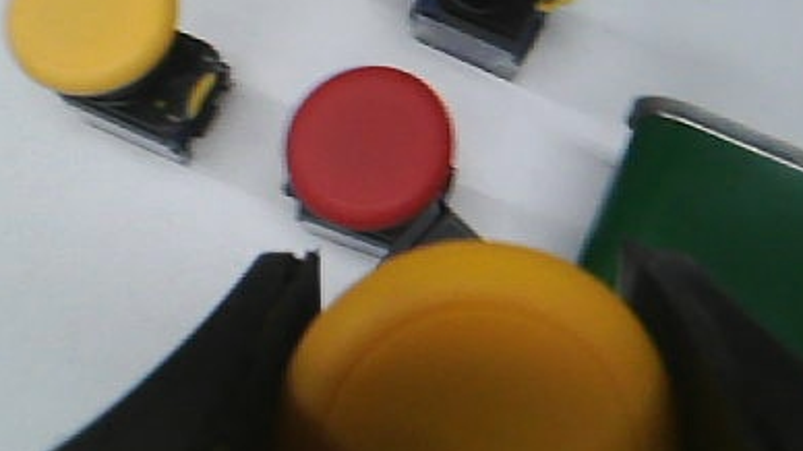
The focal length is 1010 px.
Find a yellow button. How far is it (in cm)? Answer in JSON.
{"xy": [92, 19], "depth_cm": 23.2}
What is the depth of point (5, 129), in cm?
29.9
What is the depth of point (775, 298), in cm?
22.5
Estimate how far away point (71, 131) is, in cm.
30.0
